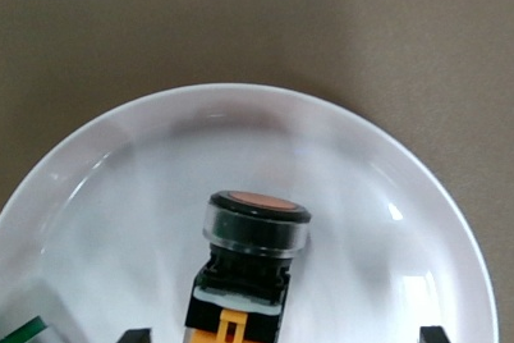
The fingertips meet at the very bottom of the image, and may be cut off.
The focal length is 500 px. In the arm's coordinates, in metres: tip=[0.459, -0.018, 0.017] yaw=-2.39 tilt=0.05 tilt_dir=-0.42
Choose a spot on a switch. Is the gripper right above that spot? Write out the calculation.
Switch: pixel (242, 298)
Spot straight below the gripper: (288, 317)
Error right in the picture: about -0.012 m
Error up in the picture: about 0.018 m
Picture right, in the arm's axes = (cos(yaw), sin(yaw)) = (cos(-2.39), sin(-2.39)) = (-0.731, -0.683)
Picture up, in the arm's axes = (-sin(yaw), cos(yaw)) = (0.683, -0.731)
Move = error right * picture right + error up * picture up = -0.012 * (-0.731, -0.683) + 0.018 * (0.683, -0.731) = (0.021, -0.005) m
Goal = tip + move = (0.459, -0.018) + (0.021, -0.005) = (0.480, -0.023) m
Length of the move = sqrt(0.021^2 + (-0.005)^2) = 0.022 m
Lined up (within 0.02 m)? 0.022 >= 0.02, so no
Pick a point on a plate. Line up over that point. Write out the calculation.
Plate: pixel (398, 261)
Spot straight below the gripper: (288, 317)
Error right in the picture: about 0.040 m
Error up in the picture: about 0.020 m
Picture right, in the arm's axes = (cos(yaw), sin(yaw)) = (cos(-2.39), sin(-2.39)) = (-0.731, -0.683)
Picture up, in the arm's axes = (-sin(yaw), cos(yaw)) = (0.683, -0.731)
Move = error right * picture right + error up * picture up = 0.040 * (-0.731, -0.683) + 0.020 * (0.683, -0.731) = (-0.016, -0.042) m
Goal = tip + move = (0.459, -0.018) + (-0.016, -0.042) = (0.443, -0.060) m
Length of the move = sqrt((-0.016)^2 + (-0.042)^2) = 0.045 m
Lined up already (within 0.02 m)? 0.045 >= 0.02, so no
